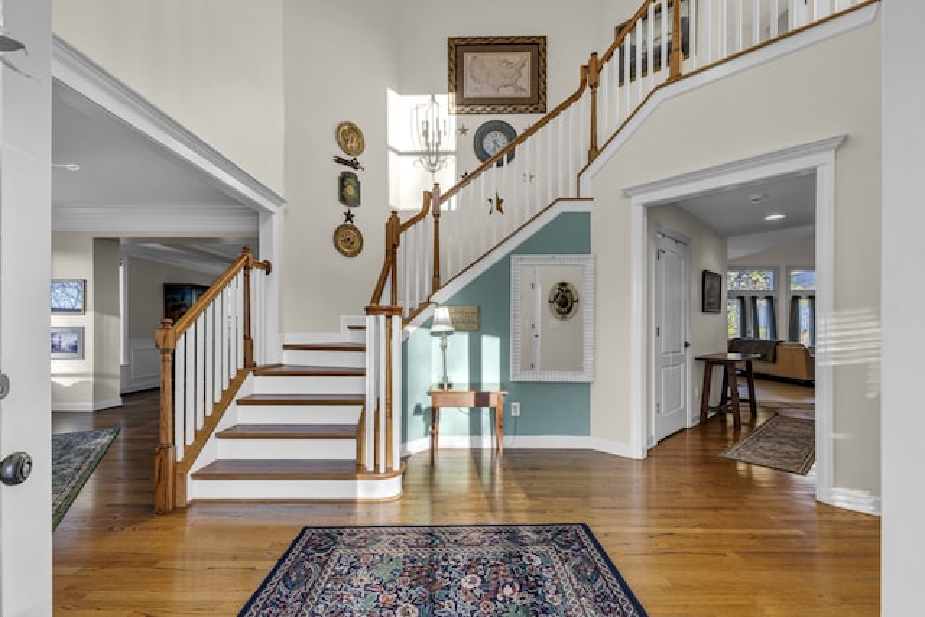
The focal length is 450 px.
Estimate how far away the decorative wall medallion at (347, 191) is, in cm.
492.6
